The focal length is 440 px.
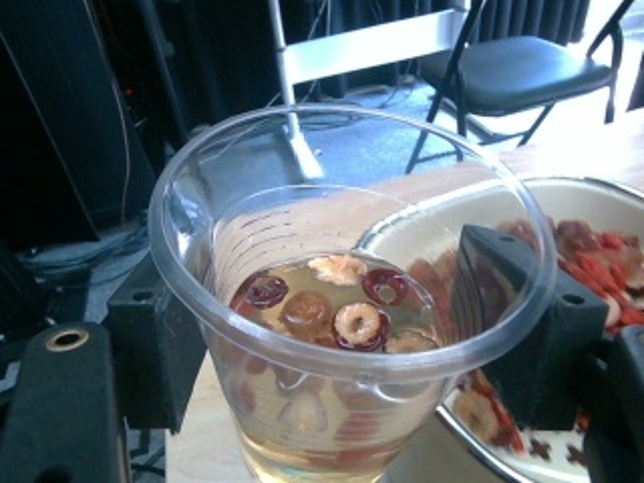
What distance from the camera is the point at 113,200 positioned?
1.384 metres

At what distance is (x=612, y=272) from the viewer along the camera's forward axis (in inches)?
6.39

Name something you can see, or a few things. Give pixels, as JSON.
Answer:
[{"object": "clear plastic cup", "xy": [353, 302]}]

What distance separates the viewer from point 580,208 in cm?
21.3

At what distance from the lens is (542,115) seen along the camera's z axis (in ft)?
4.650

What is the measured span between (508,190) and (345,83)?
2.224 metres

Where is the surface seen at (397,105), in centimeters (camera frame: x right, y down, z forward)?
(35.4, -64.3, 209.1)

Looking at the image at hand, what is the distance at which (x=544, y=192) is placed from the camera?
22.2cm

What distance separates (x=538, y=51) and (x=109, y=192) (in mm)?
1323

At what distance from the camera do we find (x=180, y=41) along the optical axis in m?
1.848

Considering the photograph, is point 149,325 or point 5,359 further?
point 5,359

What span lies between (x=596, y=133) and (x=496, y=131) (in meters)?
1.299

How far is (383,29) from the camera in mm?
1784

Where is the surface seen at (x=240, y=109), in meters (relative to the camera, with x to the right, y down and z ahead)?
(-0.403, -0.648, 2.127)

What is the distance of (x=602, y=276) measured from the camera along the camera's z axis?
16.1 cm

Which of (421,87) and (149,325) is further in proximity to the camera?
(421,87)

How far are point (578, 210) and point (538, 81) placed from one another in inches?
39.32

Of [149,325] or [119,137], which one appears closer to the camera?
[149,325]
